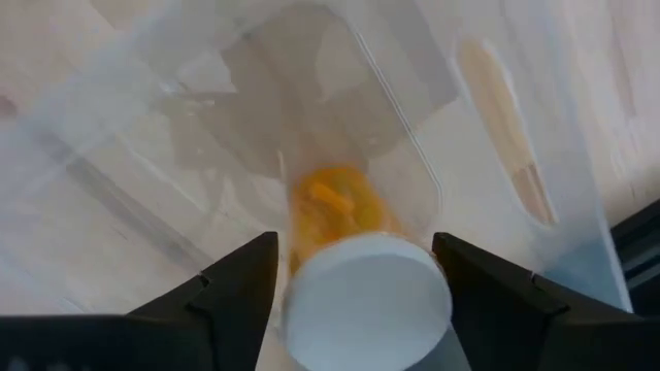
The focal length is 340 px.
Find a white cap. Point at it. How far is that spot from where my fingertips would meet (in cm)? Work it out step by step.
Where the fingertips would meet: pixel (360, 245), depth ≈ 10.9 cm
White cap: pixel (365, 321), depth ≈ 8.3 cm
Forward = object depth - fingertip depth = 8.3 - 10.9 = -2.6 cm
Right of the fingertips ≈ -0.1 cm
Down from the fingertips ≈ 1.5 cm
Distance = √(forward² + right² + down²) = √((-2.6)² + (-0.1)² + 1.5²) = 3.0 cm
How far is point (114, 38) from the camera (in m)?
0.115
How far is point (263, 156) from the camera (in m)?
0.139
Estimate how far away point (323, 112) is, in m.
0.135
